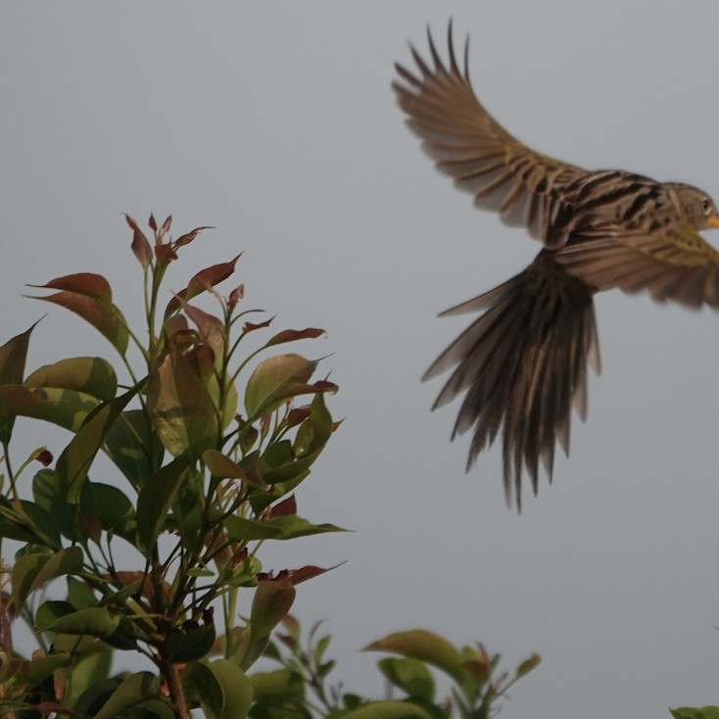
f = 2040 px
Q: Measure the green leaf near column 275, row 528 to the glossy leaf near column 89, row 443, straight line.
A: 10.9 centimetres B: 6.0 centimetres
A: B
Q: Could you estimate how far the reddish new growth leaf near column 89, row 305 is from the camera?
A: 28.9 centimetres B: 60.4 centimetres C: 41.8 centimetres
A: B
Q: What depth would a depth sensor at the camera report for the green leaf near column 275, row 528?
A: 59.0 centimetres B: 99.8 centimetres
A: A
